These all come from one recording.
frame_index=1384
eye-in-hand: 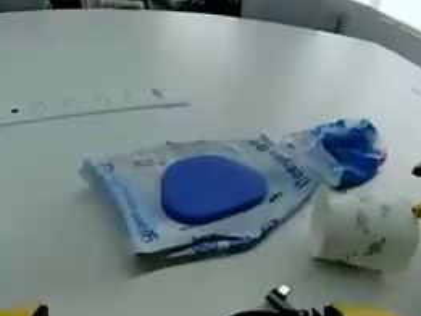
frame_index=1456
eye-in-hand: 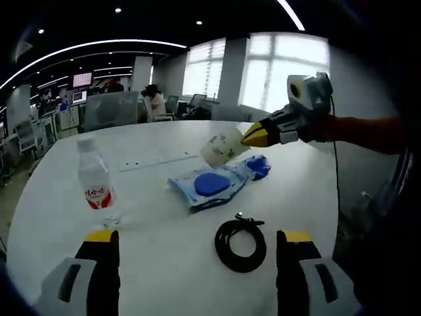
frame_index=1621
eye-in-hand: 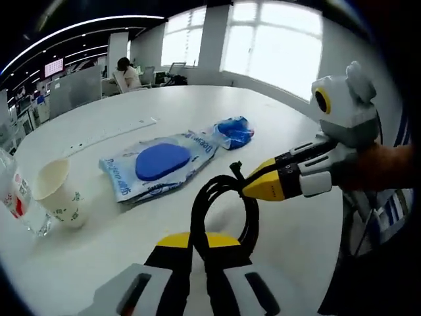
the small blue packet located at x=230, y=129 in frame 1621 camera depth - 38.3 cm
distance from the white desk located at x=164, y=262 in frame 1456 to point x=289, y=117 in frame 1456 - 35.0 cm
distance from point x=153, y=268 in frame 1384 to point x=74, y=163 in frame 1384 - 13.9 cm
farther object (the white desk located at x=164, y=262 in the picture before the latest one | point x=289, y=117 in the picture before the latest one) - point x=289, y=117 in the picture before the latest one
